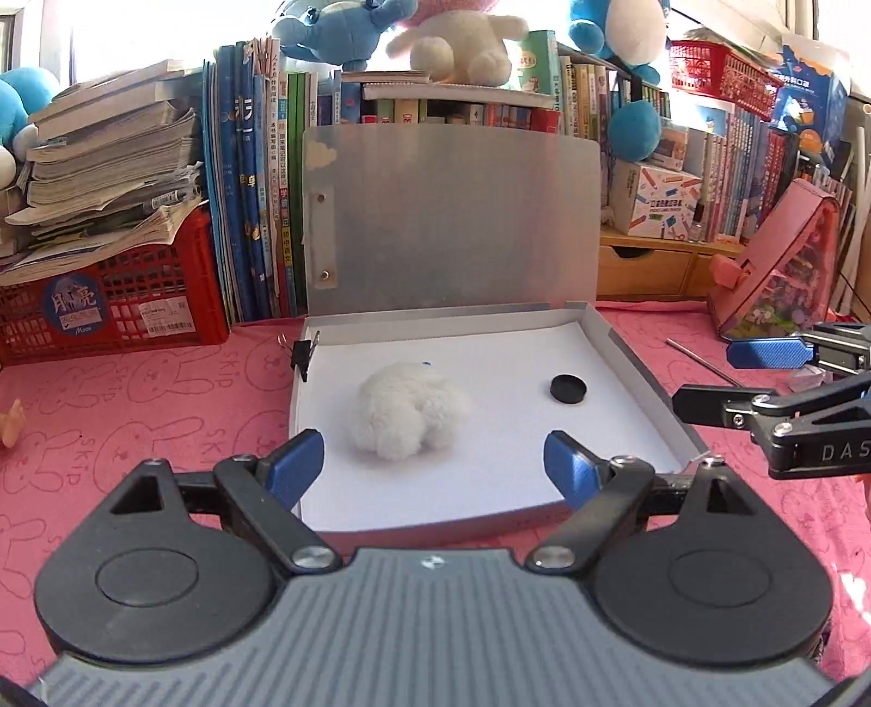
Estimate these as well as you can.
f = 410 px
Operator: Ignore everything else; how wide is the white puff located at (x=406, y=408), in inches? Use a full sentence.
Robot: The real width of the white puff located at (x=406, y=408) is roughly 3.0 in.
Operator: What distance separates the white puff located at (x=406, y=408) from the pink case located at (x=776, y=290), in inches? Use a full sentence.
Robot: The real-world distance between the white puff located at (x=406, y=408) and the pink case located at (x=776, y=290) is approximately 19.4 in.
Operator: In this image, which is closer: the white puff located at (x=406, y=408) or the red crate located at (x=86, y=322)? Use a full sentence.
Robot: Of the white puff located at (x=406, y=408) and the red crate located at (x=86, y=322), the shallower in depth is the white puff.
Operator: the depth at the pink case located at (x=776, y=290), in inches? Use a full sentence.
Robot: The pink case located at (x=776, y=290) appears at a camera distance of 15.3 in.
